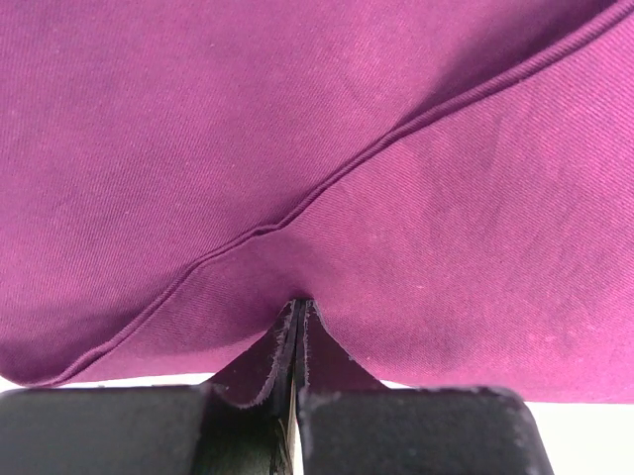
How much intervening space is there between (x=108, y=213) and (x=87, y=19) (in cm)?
5.3

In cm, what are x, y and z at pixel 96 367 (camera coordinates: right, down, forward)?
(-8.6, 4.8, 14.5)

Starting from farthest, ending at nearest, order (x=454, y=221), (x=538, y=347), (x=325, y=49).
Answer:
(x=538, y=347), (x=454, y=221), (x=325, y=49)

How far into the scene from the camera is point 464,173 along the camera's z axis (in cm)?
11.3

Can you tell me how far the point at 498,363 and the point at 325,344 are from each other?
0.089m

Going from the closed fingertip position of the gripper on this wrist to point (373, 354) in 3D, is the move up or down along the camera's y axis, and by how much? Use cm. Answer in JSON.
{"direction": "down", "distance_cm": 2.0}

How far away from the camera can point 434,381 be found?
0.157 m

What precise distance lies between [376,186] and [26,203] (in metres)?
0.105

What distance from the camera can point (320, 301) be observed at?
13.9 centimetres

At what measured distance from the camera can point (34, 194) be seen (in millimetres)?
112

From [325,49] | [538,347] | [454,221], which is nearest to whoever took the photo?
[325,49]

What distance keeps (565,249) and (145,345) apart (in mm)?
151

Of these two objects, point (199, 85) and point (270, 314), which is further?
point (270, 314)

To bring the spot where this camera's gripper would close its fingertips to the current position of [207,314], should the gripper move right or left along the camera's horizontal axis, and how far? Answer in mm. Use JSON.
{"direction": "left", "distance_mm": 34}

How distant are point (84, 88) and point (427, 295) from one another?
120 millimetres

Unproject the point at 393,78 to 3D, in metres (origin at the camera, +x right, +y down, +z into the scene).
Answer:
(0.019, -0.043, 0.102)

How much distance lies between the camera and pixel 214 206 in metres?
0.120

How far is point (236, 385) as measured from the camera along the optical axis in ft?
0.238

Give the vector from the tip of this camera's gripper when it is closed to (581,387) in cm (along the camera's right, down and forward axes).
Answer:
(11.4, 3.6, 0.8)

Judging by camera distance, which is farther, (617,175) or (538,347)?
(538,347)

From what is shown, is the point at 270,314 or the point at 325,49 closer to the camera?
the point at 325,49

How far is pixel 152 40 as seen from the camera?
0.091 m

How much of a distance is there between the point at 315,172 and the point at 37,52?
2.94 inches

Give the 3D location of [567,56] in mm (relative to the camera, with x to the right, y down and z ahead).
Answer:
(60, -45, 93)

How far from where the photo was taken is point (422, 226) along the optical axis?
12.2 cm

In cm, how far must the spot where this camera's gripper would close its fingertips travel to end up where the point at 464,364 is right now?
6.8

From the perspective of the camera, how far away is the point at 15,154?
0.344ft
